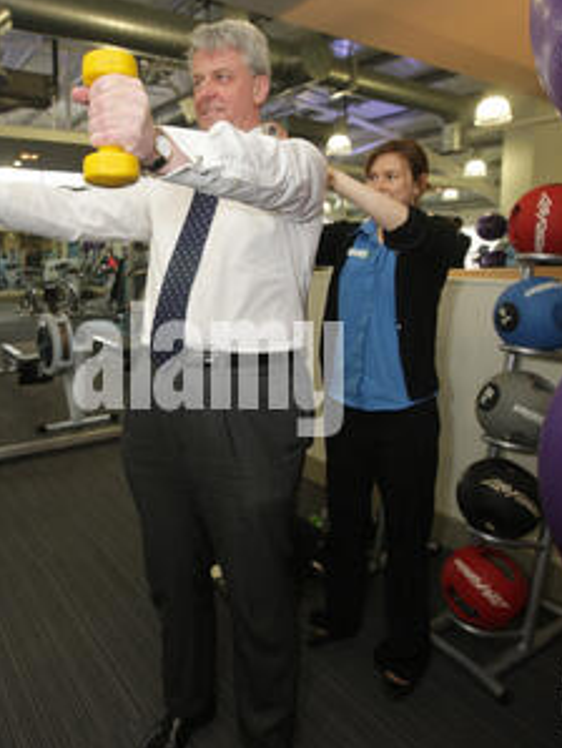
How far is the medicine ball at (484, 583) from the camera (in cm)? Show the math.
Edge pixels: (484, 544), (484, 633)
Actual span ≈ 29.0 cm
Span in pixels = 633 − 544 = 89 px
Focal length ≈ 590 px
Distance = focal length × actual span / span in pixels = 590 × 29.0 / 89 = 192.2 cm
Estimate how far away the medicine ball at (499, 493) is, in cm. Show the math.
Edge pixels: (456, 498), (538, 498)
Actual span ≈ 25.5 cm
Span in pixels = 538 − 456 = 82 px
Distance = focal length × actual span / span in pixels = 590 × 25.5 / 82 = 183.5 cm
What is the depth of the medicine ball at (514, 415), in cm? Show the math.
Edge pixels: (523, 369), (499, 444)
Actual span ≈ 24.4 cm
Span in pixels = √((523 − 499)² + (444 − 369)²) = 79 px
Distance = focal length × actual span / span in pixels = 590 × 24.4 / 79 = 182.2 cm
